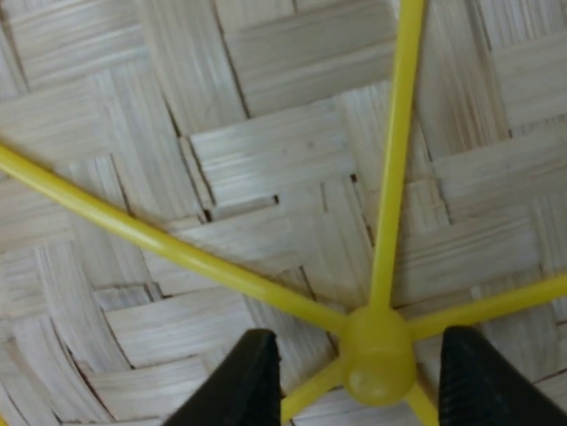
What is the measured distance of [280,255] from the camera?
0.409 ft

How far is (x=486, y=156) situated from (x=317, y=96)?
3.4 centimetres

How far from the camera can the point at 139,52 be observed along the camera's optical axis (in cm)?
11.8

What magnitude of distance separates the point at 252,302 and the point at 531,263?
56 millimetres

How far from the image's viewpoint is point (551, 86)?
11.6cm

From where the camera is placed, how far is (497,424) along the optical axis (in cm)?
8.3

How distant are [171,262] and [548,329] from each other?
3.06 inches

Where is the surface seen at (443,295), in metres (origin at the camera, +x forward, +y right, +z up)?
(0.127, 0.032, -0.016)

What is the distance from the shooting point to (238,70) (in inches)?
4.60

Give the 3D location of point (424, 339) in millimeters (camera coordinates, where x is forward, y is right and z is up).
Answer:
(128, 28, -25)

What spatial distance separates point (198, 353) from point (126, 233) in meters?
0.030

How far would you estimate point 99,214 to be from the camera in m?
0.125

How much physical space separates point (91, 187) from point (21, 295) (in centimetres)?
3.1

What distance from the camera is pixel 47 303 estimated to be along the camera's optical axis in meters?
0.138

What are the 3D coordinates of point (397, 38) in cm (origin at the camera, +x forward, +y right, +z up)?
(11.3, 2.0, 3.1)

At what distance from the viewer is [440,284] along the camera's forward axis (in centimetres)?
12.6

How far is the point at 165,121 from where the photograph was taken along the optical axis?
0.120m

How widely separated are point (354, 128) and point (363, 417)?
6.3cm
